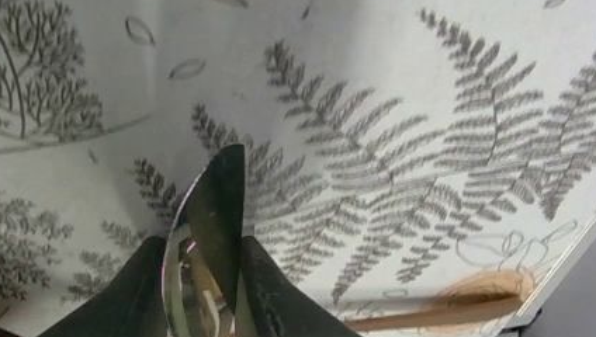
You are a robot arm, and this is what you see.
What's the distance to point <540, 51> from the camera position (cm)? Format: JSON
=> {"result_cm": 13.7}
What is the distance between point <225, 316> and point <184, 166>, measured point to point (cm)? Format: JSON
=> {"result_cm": 4.2}
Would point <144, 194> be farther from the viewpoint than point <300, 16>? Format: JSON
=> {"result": true}
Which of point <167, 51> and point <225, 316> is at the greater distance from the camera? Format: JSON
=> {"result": "point <225, 316>"}
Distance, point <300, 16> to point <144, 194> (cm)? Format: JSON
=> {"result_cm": 5.2}
